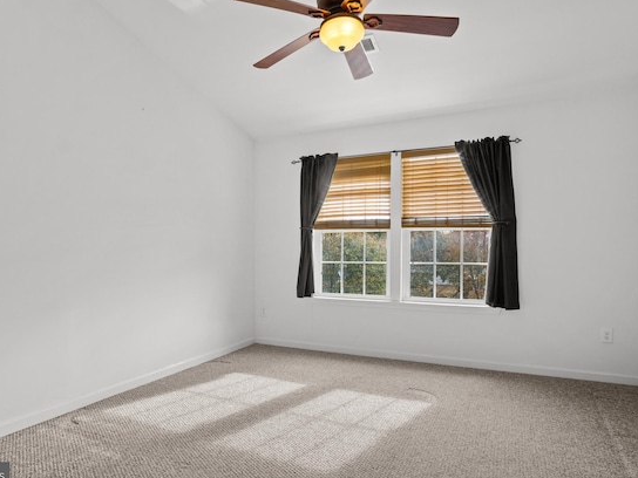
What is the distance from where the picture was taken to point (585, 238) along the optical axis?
3.79 m

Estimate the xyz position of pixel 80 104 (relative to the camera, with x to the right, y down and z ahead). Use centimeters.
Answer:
(-173, -97, 312)

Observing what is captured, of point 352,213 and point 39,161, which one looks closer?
point 39,161

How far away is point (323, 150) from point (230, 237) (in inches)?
54.6

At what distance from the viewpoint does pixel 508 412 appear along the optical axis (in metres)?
3.06

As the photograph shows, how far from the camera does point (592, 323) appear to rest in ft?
12.4

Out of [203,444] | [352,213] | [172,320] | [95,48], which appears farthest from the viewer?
[352,213]

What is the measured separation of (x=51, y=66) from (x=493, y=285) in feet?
12.7

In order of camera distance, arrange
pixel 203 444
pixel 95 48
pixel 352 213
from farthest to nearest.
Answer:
pixel 352 213, pixel 95 48, pixel 203 444

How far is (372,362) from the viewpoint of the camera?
4.33 m

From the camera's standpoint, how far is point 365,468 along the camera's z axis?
230 cm

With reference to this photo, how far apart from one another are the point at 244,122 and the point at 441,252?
2510mm

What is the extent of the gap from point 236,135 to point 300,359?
2515mm

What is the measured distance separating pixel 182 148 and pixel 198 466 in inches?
110

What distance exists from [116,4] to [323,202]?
8.44 ft

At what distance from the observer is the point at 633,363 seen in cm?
365

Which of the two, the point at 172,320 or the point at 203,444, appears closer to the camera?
the point at 203,444

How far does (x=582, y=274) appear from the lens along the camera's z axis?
3.80 m

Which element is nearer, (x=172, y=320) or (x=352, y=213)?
(x=172, y=320)

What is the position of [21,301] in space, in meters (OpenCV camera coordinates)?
(-1.88, 0.40, 2.71)

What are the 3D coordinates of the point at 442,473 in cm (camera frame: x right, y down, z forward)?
(62, 119, 225)

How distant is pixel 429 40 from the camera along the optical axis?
3295 millimetres

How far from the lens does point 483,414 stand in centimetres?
304
